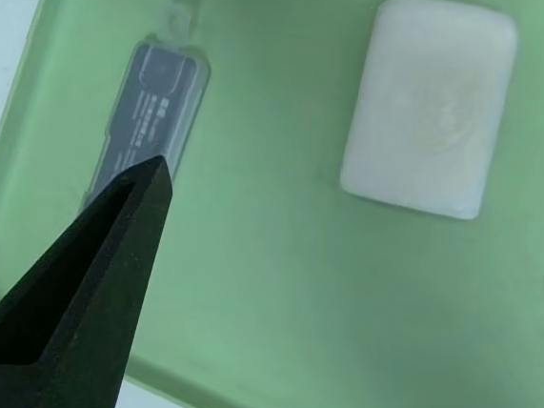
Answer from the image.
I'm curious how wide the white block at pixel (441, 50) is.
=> 5.8 centimetres
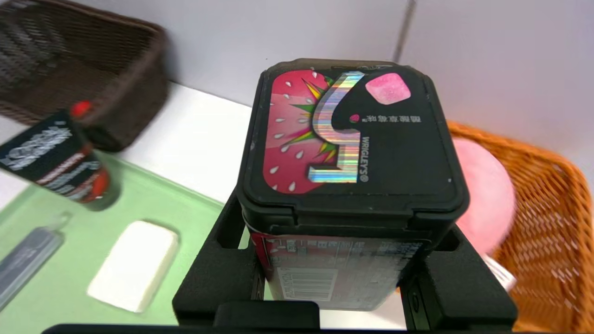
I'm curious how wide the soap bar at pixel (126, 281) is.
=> 6.0 centimetres
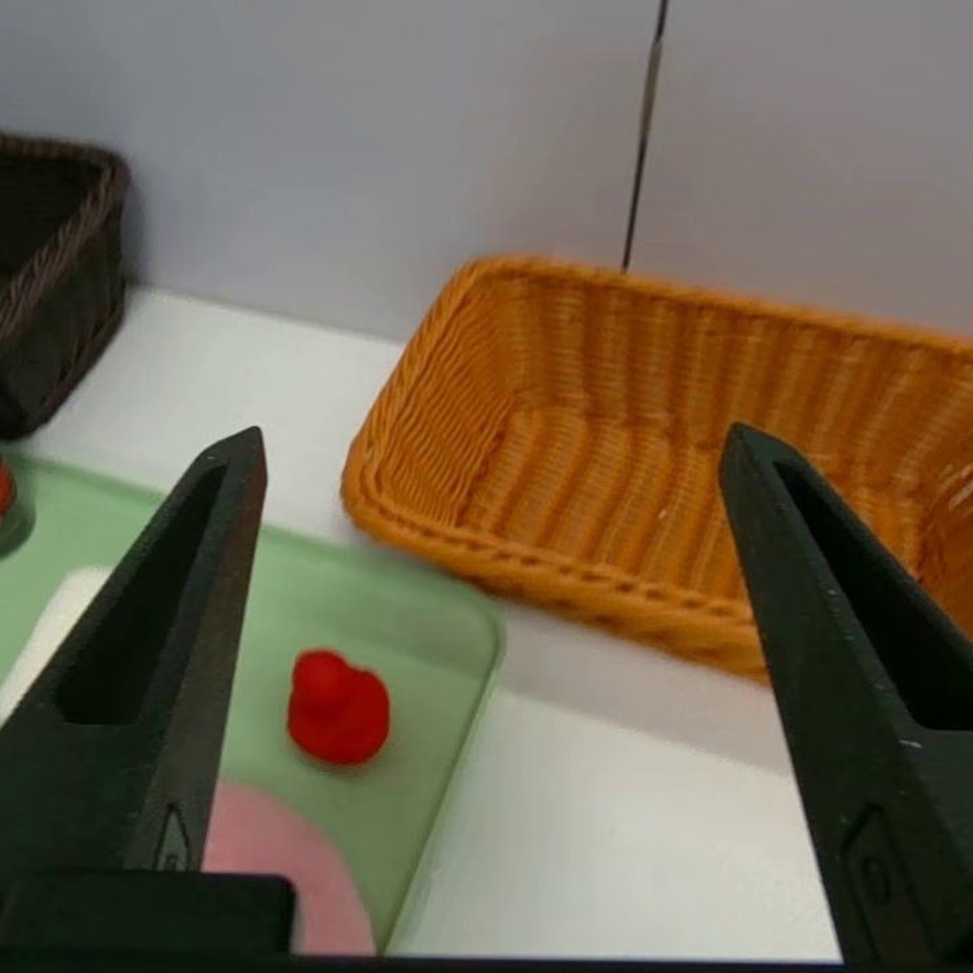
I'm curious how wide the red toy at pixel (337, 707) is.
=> 4.3 centimetres
